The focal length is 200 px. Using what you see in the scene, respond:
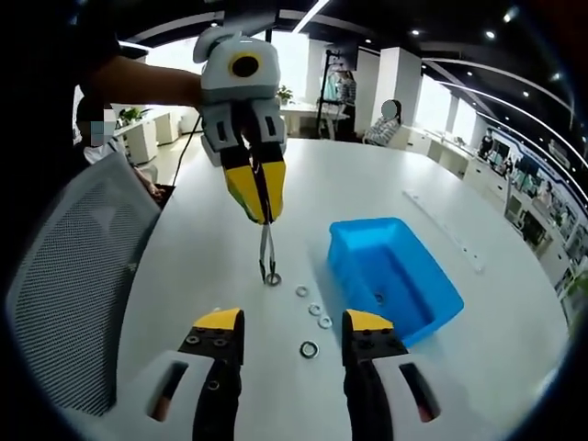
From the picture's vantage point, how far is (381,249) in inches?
10.90

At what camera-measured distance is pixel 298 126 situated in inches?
109.15

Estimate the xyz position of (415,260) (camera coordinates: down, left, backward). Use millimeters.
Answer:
(49, -165, -225)

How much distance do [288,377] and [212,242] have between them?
0.208 metres

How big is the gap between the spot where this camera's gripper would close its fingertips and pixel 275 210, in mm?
78

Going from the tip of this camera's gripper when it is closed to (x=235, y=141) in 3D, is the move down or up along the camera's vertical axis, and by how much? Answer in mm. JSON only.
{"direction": "up", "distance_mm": 132}

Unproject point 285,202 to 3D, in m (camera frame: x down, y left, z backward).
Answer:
(-0.041, 0.019, -0.364)

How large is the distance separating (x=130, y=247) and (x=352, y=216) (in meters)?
0.393

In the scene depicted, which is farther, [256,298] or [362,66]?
[362,66]

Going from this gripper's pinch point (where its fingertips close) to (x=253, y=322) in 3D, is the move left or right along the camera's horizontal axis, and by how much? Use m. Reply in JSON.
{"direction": "left", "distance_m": 0.048}

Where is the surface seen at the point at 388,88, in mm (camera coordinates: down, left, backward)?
(-2829, -1937, -2969)

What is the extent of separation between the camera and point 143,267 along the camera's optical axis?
209mm

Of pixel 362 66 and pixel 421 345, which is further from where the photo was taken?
pixel 362 66

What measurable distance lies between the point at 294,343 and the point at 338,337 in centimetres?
4.6

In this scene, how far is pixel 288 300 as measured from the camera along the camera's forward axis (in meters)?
0.207

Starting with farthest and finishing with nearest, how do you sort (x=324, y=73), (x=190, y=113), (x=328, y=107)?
(x=190, y=113) → (x=328, y=107) → (x=324, y=73)

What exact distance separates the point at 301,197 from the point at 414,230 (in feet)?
0.782

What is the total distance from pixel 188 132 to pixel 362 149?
4.347 meters

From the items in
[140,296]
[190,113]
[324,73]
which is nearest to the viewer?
[140,296]

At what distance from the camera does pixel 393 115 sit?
1706mm

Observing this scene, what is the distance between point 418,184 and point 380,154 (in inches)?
10.48

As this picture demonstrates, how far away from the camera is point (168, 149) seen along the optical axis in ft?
9.423

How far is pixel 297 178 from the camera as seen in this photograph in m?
0.450

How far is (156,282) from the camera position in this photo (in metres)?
0.197

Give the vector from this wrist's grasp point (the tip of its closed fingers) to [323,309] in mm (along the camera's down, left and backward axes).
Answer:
(33, -28, -76)

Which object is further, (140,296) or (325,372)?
(140,296)

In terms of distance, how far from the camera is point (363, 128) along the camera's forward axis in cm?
376.1
